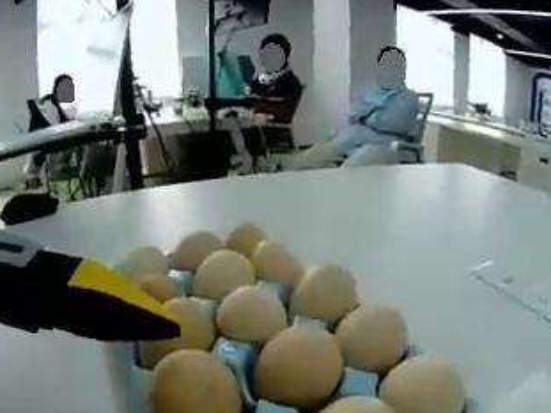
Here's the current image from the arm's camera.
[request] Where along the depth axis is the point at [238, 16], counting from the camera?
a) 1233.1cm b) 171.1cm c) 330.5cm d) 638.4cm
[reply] b) 171.1cm
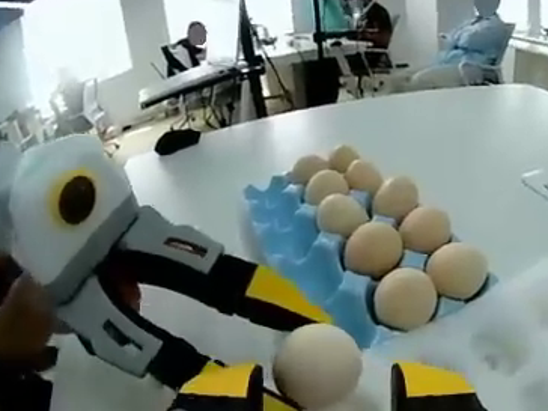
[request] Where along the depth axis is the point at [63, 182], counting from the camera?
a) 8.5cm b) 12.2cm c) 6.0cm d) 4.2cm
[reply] b) 12.2cm
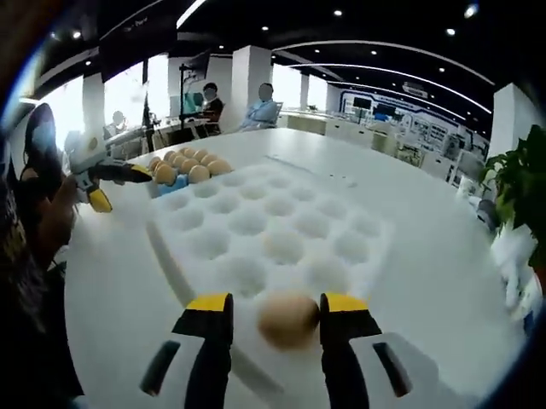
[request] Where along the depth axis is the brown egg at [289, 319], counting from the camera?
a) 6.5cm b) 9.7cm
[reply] b) 9.7cm
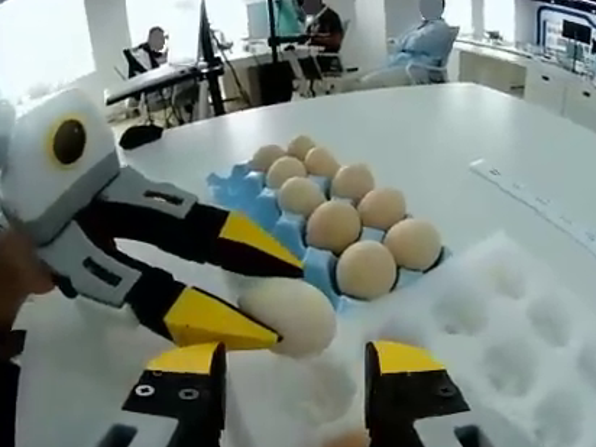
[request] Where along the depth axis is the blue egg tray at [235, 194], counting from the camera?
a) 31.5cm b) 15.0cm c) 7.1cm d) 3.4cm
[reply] a) 31.5cm
